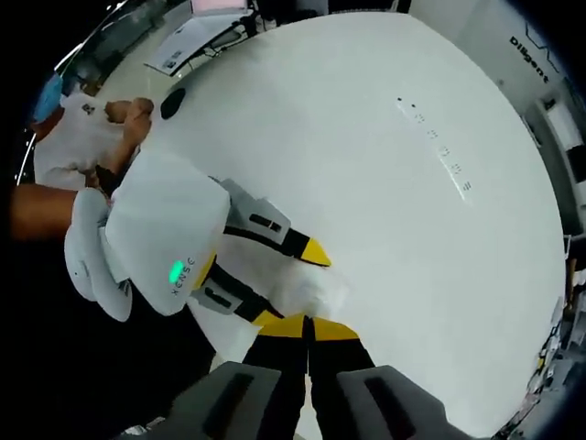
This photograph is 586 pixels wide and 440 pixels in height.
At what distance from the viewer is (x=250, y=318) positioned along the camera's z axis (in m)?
0.162

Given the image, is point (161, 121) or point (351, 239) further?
point (161, 121)

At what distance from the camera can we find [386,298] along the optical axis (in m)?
0.285

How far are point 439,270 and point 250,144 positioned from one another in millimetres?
420

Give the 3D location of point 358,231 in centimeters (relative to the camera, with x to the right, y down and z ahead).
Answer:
(8.9, 0.6, 30.0)

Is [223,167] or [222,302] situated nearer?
[222,302]

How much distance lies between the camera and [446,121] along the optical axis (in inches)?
11.84

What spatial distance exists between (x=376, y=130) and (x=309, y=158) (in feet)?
0.463

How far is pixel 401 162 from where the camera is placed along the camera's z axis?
0.993 ft

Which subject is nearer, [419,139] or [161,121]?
[419,139]

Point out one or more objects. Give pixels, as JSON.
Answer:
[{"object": "bottle", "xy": [307, 286]}]

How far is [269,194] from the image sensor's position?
31.9cm

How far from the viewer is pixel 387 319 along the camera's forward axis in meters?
0.281

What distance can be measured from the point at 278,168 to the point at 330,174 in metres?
0.088

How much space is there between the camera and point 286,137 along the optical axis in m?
0.326

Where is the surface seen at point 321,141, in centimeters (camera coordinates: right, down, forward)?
(3.4, -15.2, 31.9)

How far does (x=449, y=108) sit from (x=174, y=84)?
2.597 ft

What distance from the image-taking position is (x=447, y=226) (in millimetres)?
284
